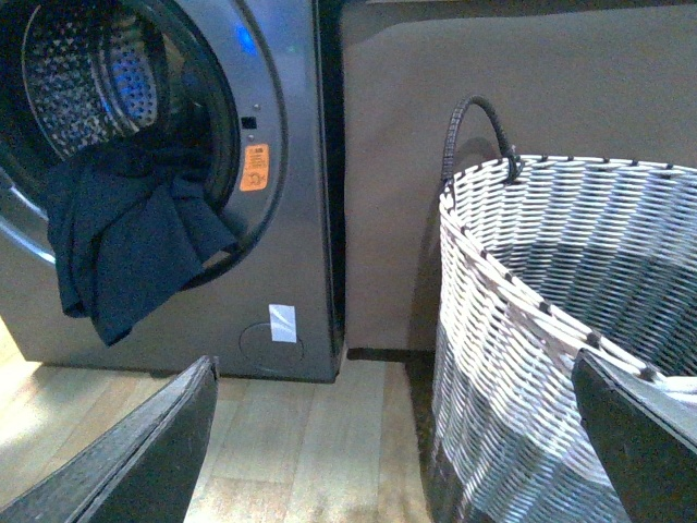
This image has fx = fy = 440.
Prompt: Is the robot's tool lined up with the washing machine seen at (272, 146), allowing 0.05 m of error? Return a boolean.
Response: false

Prompt: What distance along the pointing axis separates the jaws from the washing machine?
Response: approximately 0.409 m

